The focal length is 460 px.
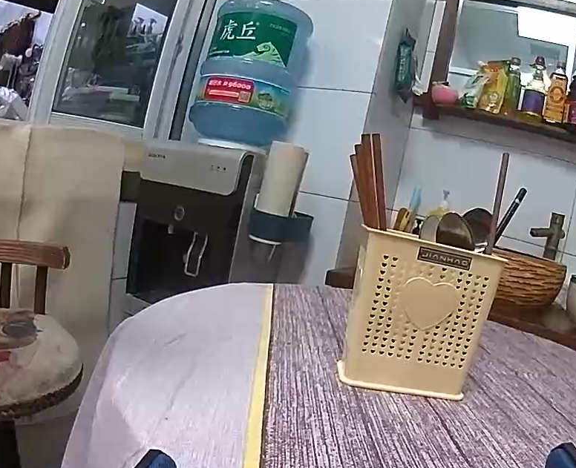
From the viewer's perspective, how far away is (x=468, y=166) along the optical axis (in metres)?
1.41

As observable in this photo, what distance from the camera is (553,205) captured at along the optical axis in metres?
1.27

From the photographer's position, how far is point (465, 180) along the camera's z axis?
4.627 feet

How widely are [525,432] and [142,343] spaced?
39.2 cm

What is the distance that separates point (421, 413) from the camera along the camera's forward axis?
37.9 cm

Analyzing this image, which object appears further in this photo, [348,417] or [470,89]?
[470,89]

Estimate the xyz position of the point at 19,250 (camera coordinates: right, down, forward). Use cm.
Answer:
(-50.7, 0.6, 75.2)

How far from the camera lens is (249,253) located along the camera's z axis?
1.09m

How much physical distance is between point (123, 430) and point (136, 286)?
92.6cm

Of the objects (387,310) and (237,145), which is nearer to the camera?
(387,310)

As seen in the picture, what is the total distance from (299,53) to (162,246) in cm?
60.9

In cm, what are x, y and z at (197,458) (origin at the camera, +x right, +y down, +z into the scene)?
(-6.2, 14.0, 26.2)

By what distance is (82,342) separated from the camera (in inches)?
42.39

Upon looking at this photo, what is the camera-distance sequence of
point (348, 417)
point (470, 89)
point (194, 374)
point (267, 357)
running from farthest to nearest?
point (470, 89) → point (267, 357) → point (194, 374) → point (348, 417)

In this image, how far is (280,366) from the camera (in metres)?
0.45

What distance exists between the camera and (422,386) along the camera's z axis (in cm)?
42.2

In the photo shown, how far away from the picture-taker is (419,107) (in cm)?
147.0

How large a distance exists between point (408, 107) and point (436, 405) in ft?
4.04

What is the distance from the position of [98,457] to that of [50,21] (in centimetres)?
102.6

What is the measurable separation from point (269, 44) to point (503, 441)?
100.4cm

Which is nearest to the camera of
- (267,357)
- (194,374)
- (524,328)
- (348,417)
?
(348,417)

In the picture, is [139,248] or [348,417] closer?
[348,417]

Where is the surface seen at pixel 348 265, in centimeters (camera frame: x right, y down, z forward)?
(16.9, 8.7, 126.6)
